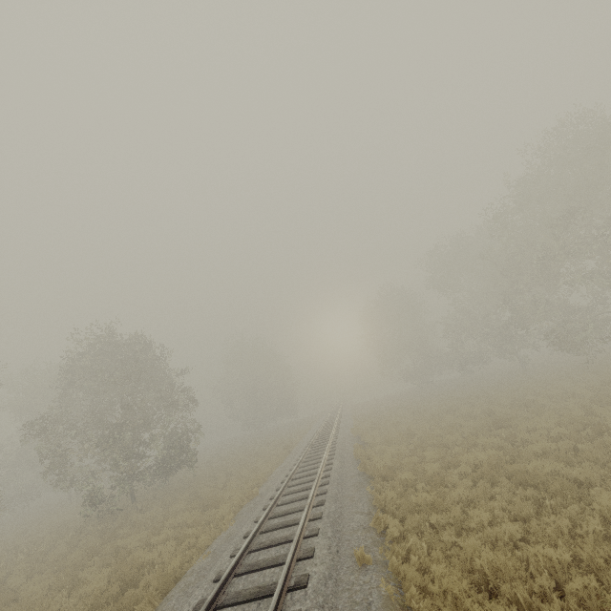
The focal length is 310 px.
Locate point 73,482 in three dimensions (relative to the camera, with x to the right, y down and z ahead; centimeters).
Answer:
(-1536, 1175, 2027)

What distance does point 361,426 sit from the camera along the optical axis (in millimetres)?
26031

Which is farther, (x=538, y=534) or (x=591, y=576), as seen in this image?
(x=538, y=534)

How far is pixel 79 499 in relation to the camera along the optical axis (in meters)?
30.0

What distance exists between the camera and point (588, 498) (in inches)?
281

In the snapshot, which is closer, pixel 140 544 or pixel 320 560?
pixel 320 560

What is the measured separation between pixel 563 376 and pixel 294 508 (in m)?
24.1

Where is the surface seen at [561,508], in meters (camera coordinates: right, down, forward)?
(5.95, 4.71, 7.09)

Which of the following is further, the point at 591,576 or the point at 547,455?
the point at 547,455

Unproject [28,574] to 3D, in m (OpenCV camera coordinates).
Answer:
(-11.67, 11.31, 12.86)

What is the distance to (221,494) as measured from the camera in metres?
16.8

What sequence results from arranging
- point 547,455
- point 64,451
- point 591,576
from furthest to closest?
point 64,451, point 547,455, point 591,576

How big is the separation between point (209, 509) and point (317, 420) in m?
31.1

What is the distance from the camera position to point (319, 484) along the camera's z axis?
12445 mm

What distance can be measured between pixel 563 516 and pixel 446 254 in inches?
1373

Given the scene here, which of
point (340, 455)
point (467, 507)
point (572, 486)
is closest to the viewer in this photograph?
point (572, 486)

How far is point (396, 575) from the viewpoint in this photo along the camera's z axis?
6.31m

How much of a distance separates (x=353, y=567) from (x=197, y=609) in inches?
132

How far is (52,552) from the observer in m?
14.8

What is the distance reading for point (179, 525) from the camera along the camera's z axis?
1415cm

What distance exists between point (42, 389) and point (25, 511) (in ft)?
48.8
